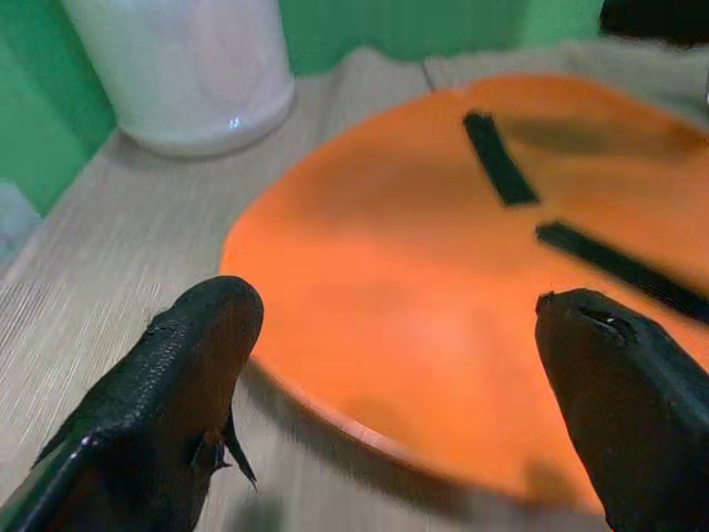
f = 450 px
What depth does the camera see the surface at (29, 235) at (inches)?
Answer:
8.2 in.
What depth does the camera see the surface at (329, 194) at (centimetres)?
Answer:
21.8 cm.
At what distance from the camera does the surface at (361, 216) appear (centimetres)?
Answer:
20.9 cm.
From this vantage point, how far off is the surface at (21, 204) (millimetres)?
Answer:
206 mm.
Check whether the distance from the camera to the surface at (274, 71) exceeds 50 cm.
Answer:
No.
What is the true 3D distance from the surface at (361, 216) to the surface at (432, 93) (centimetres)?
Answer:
10.6 cm.
